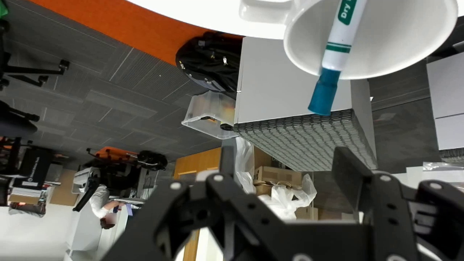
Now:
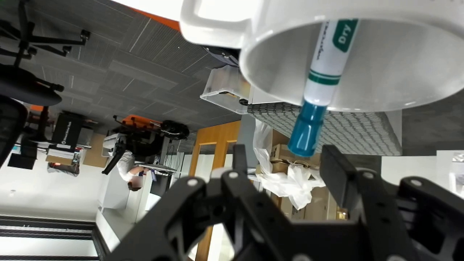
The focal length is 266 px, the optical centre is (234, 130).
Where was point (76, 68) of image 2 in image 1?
[50, 99]
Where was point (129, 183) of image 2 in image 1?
[102, 220]
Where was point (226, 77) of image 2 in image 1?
[207, 102]
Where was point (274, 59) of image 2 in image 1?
[306, 32]
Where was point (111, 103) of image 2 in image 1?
[86, 135]
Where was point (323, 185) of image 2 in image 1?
[306, 204]
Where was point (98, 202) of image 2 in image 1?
[66, 245]
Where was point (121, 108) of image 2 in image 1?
[95, 140]
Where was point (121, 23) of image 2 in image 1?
[103, 52]
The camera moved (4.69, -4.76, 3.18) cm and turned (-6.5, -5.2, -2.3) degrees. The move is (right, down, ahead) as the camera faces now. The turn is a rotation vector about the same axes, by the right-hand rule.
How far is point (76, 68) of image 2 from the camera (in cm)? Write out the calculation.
In image 1: (50, 99)
Lens distortion: small
With the camera's turn undone = (50, 99) rotated by (6.5, 5.2, 2.3) degrees = (82, 64)
Shift in x = 82 - 76 = 6 px, too small to triangulate
Estimated depth ≈ 269.6 cm
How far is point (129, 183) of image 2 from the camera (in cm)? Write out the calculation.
In image 1: (102, 220)
Lens distortion: small
With the camera's turn undone = (102, 220) rotated by (6.5, 5.2, 2.3) degrees = (132, 180)
Shift in x = 132 - 129 = 3 px, too small to triangulate
Estimated depth ≈ 508.8 cm
